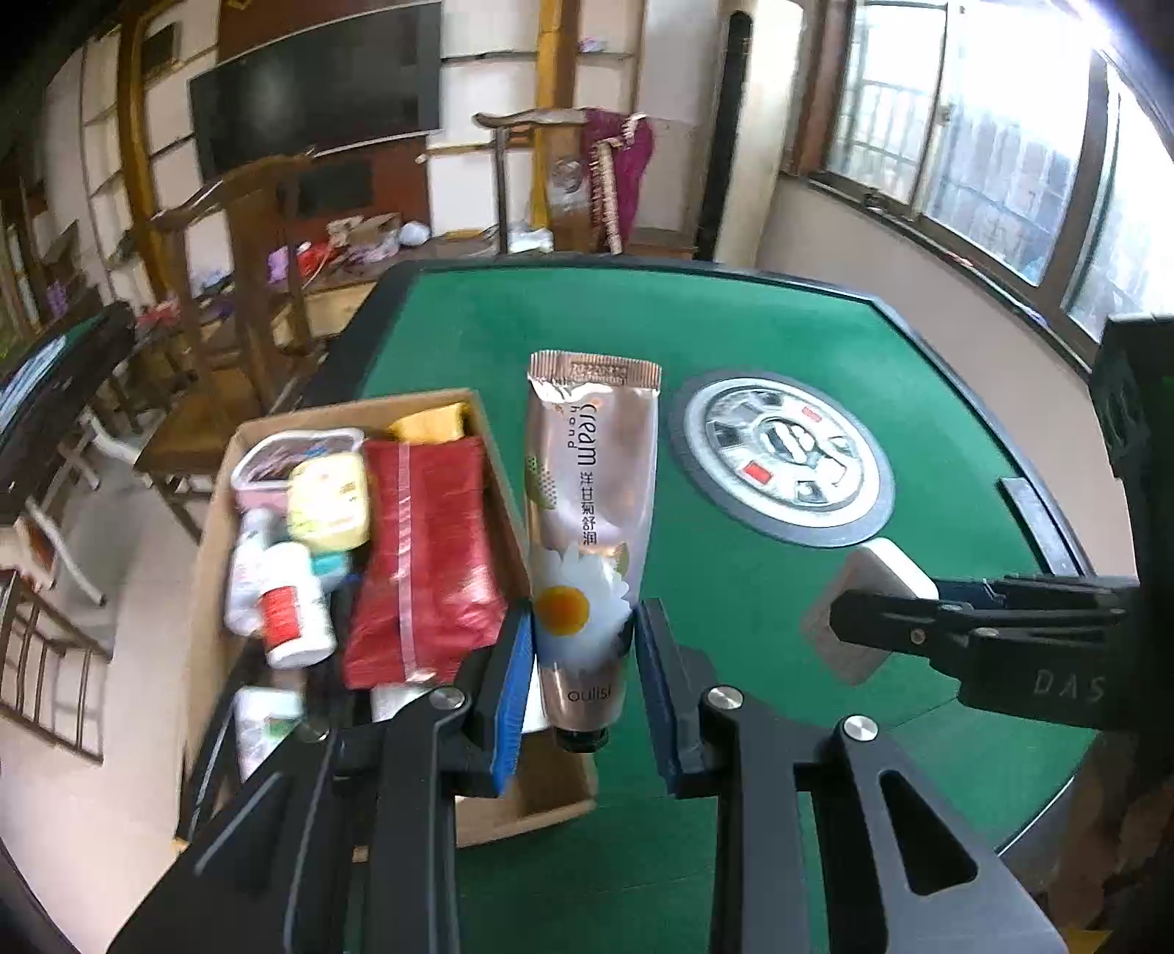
Measured across, the hand cream tube comes to 2.9 cm.
The hand cream tube appears at a camera distance of 10.8 cm.
Going straight from the red foil packet seen at [430, 597] to the hand cream tube seen at [593, 405] covers 13.8 cm.
From the lens, the red foil packet is about 20.0 cm away.
